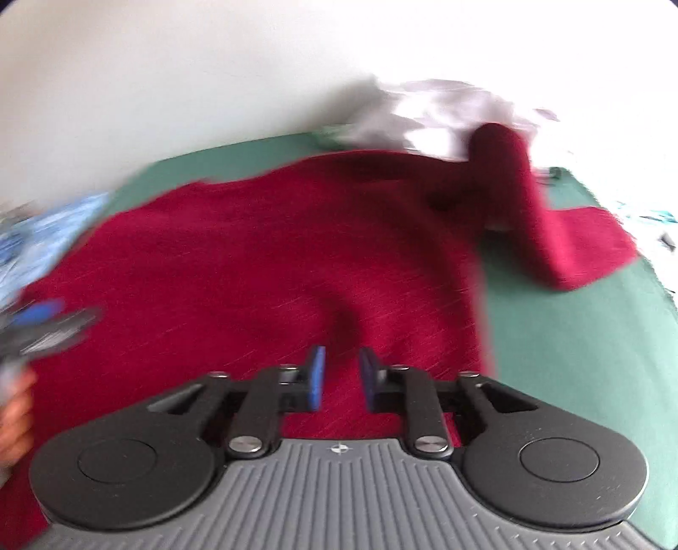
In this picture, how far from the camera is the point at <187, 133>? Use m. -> 0.502 metres
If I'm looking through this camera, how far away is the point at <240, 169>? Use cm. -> 43.9 centimetres
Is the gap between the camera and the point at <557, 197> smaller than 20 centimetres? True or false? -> false
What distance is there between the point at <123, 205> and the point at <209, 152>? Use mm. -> 191 millimetres
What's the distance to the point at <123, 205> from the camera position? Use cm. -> 44.3 centimetres
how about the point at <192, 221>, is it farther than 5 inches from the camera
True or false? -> true
